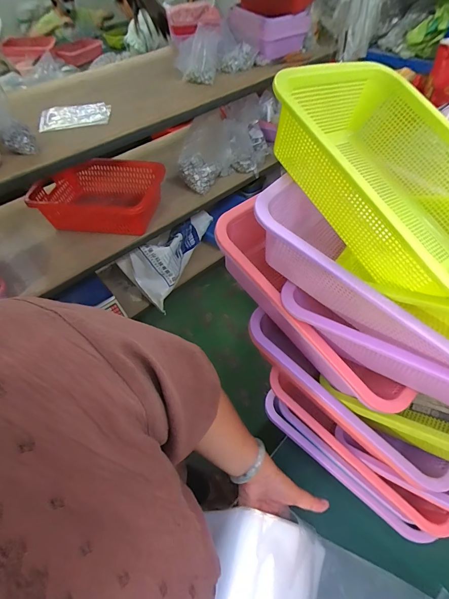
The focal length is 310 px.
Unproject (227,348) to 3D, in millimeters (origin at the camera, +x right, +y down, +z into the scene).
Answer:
(16, 241, 1528)

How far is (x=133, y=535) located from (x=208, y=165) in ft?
4.496

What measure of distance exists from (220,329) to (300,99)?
131.4 cm

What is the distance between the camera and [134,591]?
17.7 centimetres

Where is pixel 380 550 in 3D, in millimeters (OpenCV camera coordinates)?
(250, 403, 499)

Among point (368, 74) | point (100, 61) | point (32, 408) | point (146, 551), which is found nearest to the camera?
point (32, 408)

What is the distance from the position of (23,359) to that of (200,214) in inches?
59.03

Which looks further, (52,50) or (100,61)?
(100,61)

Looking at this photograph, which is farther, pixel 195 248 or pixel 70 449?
pixel 195 248

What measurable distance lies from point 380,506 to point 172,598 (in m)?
0.401

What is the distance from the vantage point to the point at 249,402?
1363 mm

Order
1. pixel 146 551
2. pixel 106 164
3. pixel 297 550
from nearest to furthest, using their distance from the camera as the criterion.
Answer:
pixel 146 551 → pixel 297 550 → pixel 106 164

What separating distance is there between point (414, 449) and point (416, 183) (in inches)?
12.91

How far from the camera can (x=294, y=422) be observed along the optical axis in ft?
1.709

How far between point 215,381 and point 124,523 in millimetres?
197

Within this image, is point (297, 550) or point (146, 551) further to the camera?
point (297, 550)

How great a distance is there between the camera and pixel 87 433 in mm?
165

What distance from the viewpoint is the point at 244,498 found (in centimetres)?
46.4

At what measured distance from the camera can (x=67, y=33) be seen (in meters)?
2.043

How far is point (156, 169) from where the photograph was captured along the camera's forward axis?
1229 mm

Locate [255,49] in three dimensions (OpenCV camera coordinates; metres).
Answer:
(0.117, -0.955, 1.188)

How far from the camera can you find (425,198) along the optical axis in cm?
37.4

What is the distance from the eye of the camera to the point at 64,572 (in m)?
0.151
